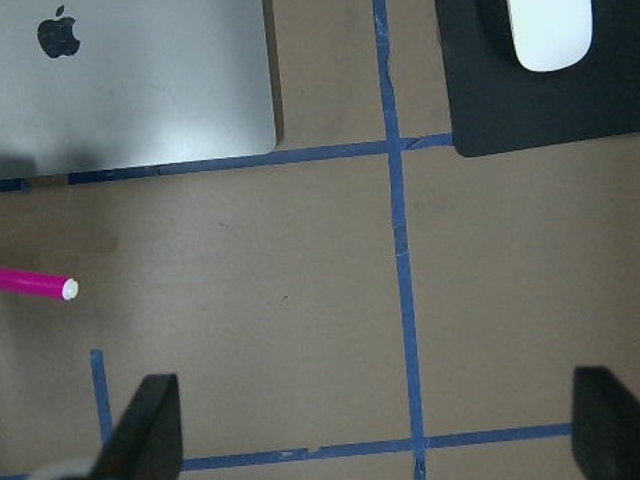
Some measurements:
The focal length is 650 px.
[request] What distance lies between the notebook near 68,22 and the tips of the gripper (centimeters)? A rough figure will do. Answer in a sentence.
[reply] From the end effector fingertips to the notebook near 68,22 it is 40 centimeters.
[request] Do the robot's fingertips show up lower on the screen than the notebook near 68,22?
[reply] Yes.
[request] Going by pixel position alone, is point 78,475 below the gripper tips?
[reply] Yes.
